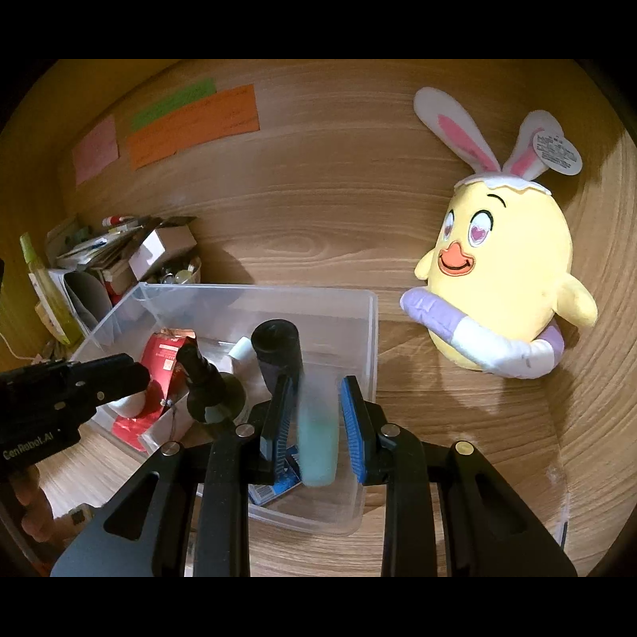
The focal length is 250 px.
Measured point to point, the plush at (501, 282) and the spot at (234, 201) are 12 inches apart.
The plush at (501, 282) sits 5 inches from the camera.
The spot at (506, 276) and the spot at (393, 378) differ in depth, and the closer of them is the spot at (506, 276).
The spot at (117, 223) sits 11 inches from the camera.
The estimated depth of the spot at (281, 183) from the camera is 10 inches.
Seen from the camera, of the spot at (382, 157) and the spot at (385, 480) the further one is the spot at (382, 157).
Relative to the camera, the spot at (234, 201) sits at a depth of 11 inches.
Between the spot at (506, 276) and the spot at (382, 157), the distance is 7 inches.
